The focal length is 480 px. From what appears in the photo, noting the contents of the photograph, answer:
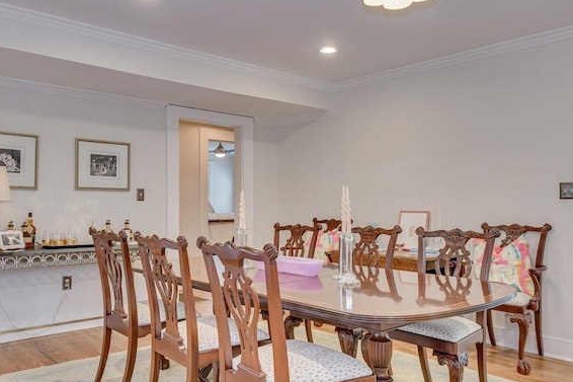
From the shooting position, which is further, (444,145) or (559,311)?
(444,145)

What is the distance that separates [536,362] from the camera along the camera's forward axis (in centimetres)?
339

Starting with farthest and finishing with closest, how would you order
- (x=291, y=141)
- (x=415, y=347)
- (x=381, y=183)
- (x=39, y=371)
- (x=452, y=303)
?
(x=291, y=141) > (x=381, y=183) > (x=415, y=347) > (x=39, y=371) > (x=452, y=303)

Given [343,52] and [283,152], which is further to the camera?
[283,152]

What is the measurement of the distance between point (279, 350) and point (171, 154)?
3564 millimetres

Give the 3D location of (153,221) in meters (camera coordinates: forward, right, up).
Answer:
(4.75, -1.32, -0.30)

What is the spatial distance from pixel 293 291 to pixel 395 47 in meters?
2.56

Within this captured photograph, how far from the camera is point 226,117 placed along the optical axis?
529 cm

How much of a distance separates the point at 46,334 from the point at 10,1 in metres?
2.62

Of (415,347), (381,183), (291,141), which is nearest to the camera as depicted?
(415,347)

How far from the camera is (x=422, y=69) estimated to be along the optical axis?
437cm

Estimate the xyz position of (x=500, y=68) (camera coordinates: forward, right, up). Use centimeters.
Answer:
(389, 171, 98)

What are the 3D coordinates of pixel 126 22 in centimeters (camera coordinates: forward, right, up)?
(332, -111, 116)

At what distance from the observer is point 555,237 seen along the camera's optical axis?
3.58 metres

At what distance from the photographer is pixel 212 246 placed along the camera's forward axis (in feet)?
5.92

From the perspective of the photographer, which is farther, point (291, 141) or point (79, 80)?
point (291, 141)

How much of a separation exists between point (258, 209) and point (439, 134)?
2.24 metres

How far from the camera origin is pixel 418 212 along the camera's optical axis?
438cm

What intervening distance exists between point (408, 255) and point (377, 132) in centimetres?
138

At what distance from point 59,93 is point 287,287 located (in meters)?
3.08

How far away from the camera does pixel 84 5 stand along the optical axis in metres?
3.03

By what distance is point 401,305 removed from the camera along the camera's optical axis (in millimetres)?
1816

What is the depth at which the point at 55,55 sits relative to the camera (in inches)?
129
